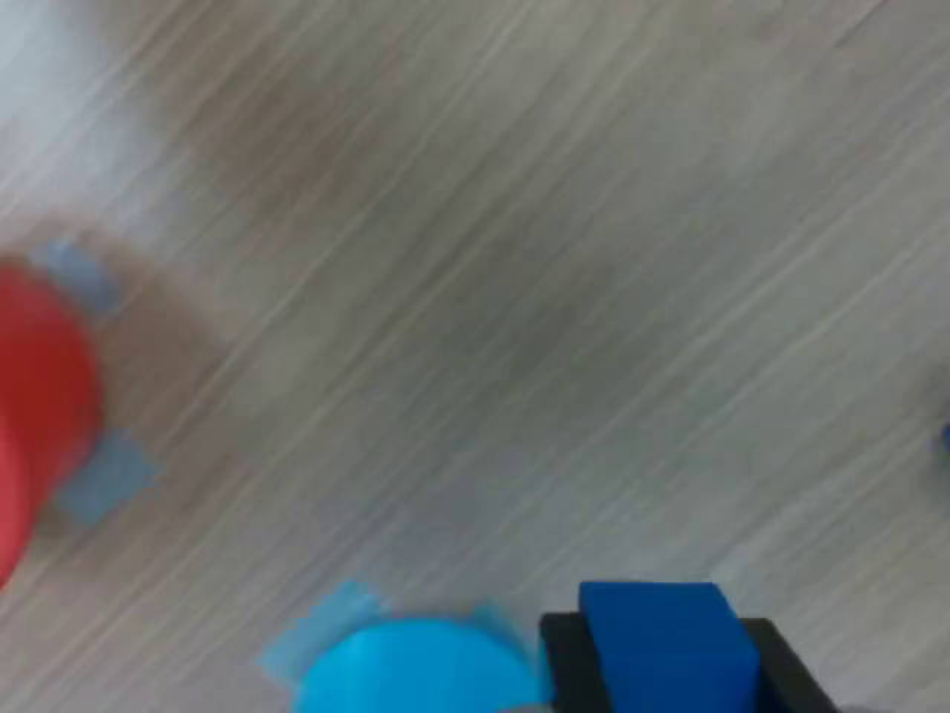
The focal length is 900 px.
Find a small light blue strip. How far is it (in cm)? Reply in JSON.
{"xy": [116, 471], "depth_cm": 27.2}
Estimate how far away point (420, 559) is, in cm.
28.4
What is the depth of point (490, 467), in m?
0.276
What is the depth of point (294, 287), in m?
0.259
